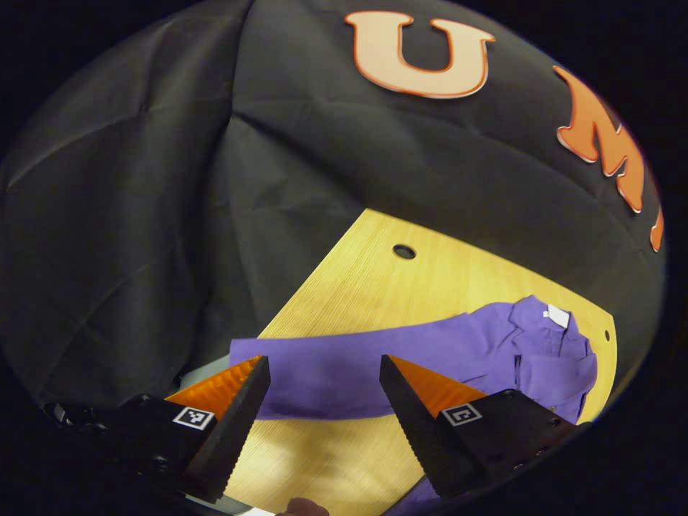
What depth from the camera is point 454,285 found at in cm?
45.4

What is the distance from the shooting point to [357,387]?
25.4 cm

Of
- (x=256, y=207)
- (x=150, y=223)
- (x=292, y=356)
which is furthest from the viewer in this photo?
(x=256, y=207)

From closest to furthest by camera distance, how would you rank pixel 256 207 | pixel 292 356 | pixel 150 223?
pixel 292 356
pixel 150 223
pixel 256 207

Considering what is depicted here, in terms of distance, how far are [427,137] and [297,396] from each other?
1.892 ft

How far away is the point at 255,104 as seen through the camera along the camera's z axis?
0.45m

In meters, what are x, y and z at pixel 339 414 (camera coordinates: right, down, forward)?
(0.000, 0.214, 0.217)

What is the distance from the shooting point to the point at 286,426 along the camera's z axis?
199 mm

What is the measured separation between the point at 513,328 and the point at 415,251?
12.10 inches

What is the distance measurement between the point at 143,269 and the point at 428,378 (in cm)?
65.0

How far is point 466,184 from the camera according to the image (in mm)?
456

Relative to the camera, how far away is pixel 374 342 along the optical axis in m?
0.32

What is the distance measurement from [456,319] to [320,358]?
25.9cm

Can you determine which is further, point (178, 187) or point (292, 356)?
point (178, 187)

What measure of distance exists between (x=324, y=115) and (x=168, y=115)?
38.3 centimetres

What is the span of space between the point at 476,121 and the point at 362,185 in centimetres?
35.3

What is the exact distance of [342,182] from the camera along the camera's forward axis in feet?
1.94

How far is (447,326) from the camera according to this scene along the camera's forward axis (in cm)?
36.1

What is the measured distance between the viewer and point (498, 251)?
0.54 metres

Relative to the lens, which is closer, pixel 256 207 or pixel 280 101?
pixel 280 101

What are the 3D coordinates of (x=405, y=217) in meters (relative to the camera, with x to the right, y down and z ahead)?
(0.171, -0.126, 0.605)

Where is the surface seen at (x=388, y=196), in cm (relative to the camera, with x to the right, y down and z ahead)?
(12.0, -18.2, 57.6)

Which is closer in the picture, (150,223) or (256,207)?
(150,223)
